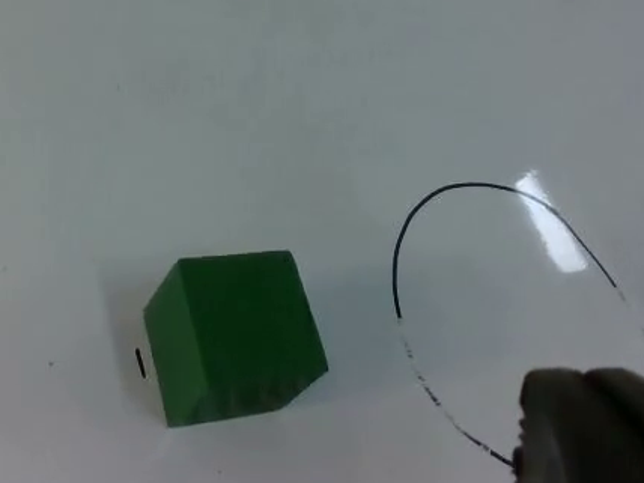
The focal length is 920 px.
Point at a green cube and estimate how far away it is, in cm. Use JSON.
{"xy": [236, 336], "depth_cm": 33.1}
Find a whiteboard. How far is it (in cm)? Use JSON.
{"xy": [32, 106], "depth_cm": 42.7}
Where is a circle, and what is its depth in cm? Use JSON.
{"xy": [455, 301], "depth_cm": 44.7}
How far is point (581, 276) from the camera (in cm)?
48.4
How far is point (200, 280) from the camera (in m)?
0.339
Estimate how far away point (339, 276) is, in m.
0.432
